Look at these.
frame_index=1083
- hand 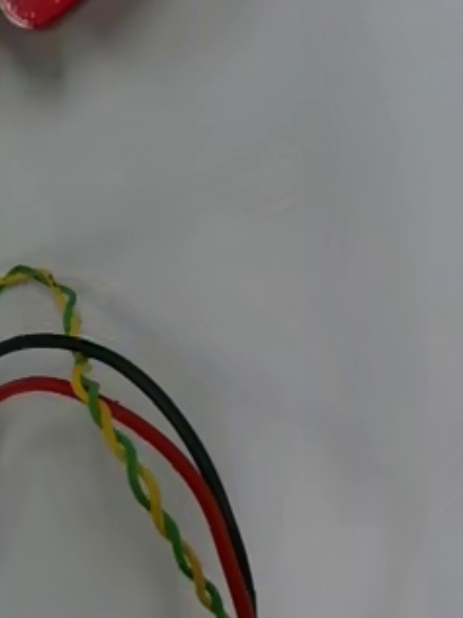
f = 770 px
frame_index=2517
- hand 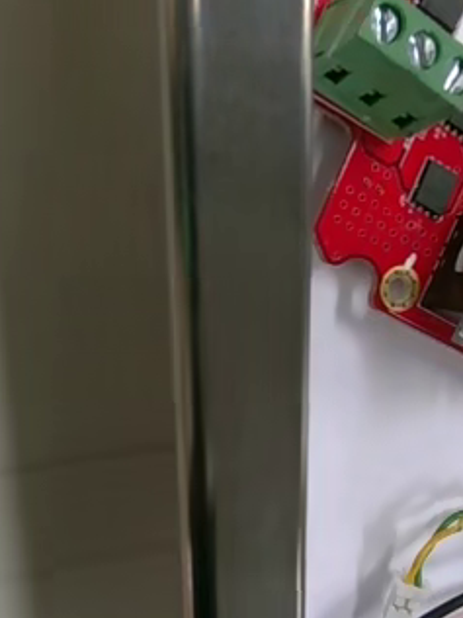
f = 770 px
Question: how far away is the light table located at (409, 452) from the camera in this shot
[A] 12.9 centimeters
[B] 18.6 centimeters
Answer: A

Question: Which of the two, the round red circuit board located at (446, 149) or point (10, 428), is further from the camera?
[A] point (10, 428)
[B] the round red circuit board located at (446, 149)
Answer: B

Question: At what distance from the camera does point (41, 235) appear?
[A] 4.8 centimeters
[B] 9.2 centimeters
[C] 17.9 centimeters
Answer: B

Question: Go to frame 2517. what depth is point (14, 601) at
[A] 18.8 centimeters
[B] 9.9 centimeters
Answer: B

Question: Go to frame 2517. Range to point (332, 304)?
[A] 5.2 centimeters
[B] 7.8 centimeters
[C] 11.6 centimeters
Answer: C

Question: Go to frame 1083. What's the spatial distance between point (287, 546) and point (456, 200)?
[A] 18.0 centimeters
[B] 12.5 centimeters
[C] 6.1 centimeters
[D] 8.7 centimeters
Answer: C

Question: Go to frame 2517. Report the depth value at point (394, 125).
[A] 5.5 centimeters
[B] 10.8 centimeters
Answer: B

